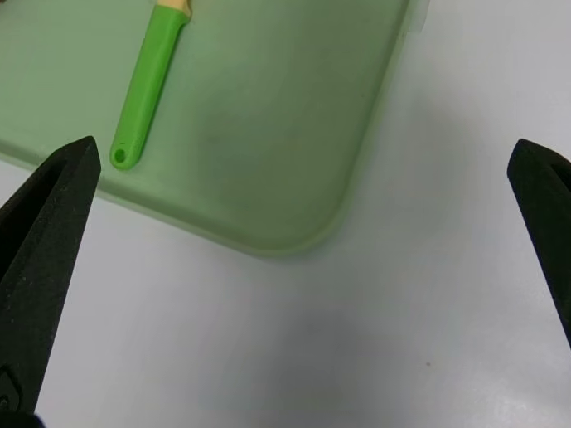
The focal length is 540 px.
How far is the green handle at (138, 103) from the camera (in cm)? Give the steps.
Real span ≈ 7.7 cm
Edge pixels: (116, 167), (173, 8)
Span in the image = sqrt((173 - 116)^2 + (167 - 8)^2) = 169 px
Distance = focal length * real span / span in the image = 540 * 7.7 / 169 = 24.6 cm
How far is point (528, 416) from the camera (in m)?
0.200
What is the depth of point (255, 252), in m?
0.233
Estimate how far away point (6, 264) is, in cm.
8.8
